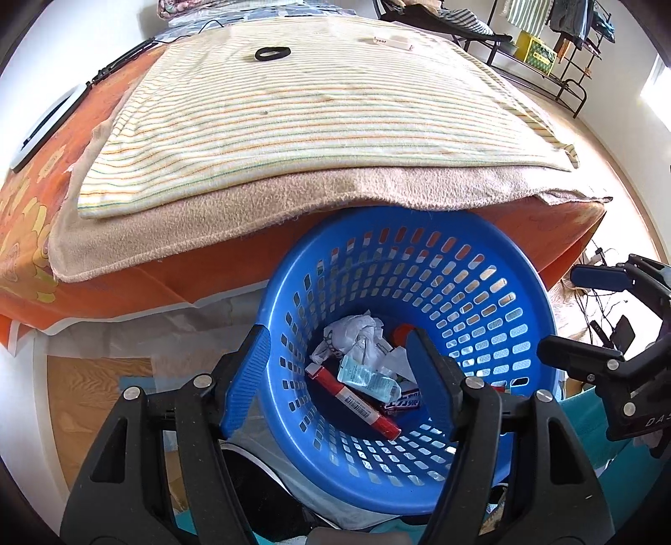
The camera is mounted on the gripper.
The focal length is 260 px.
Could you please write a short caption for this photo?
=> A gripper's view of a blue basket holding a few discarded-looking items, beside a surface draped with layered cloths.
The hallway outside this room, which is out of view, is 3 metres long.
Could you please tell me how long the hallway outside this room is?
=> The hallway is 3 metres long, according to the information given.
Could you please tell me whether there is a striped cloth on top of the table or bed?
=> Yes, a pale striped cloth is spread out on top.
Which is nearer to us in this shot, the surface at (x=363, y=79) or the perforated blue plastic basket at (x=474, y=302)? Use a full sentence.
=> Between the perforated blue plastic basket at (x=474, y=302) and the surface at (x=363, y=79), the nearer to the camera turns out to be the surface at (x=363, y=79).
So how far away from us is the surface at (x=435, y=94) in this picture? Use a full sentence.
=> The distance between the camera and the surface at (x=435, y=94) comes out to 19.6 centimeters.
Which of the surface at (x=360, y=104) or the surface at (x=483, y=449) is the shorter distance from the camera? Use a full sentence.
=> Weighing the surface at (x=360, y=104) against the surface at (x=483, y=449) for camera distance, the nearer is the surface at (x=483, y=449).
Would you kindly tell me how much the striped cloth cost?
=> I'm sorry, but the photo can't show how much the striped cloth cost.
